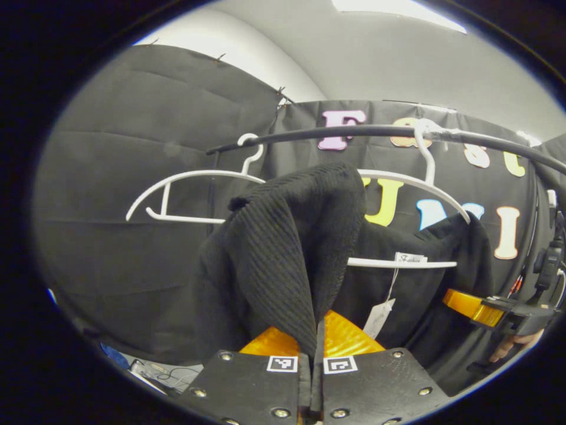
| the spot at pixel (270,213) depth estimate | 4.2 inches. |
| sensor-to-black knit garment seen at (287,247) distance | 4.0 inches. |
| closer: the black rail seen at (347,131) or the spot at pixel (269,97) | The black rail seen at (347,131). |
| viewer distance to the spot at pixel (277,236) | 4.1 inches. |
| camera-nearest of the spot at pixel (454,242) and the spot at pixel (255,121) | The spot at pixel (454,242). |
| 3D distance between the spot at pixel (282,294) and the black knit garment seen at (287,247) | 1.2 inches. |
